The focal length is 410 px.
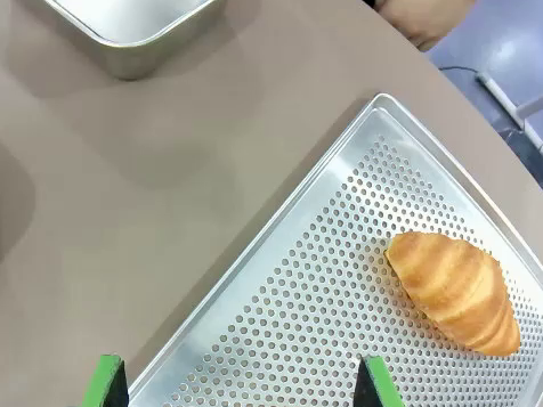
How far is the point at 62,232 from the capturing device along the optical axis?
242 mm

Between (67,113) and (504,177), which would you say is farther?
(504,177)

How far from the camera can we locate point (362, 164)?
1.003 feet

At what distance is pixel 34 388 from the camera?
0.21m

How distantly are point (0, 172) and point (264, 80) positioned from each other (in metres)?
0.20

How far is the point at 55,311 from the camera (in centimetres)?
23.0

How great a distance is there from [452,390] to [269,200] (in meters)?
0.21

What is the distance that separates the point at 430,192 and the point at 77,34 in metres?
0.29

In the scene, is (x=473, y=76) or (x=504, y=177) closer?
(x=504, y=177)

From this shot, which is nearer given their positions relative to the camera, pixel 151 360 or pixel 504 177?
pixel 151 360

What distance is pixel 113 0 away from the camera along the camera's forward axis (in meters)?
0.29

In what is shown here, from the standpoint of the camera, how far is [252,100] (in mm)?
296

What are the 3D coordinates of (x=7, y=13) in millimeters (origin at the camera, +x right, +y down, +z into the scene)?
(-211, -161, 262)

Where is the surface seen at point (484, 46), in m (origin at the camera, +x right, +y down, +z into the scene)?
(0.997, -0.749, 1.663)

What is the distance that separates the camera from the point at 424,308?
0.28m

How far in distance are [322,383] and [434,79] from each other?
0.28 metres

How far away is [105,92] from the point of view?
26.9cm

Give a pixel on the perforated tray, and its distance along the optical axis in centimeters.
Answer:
(315,241), 28.2 centimeters
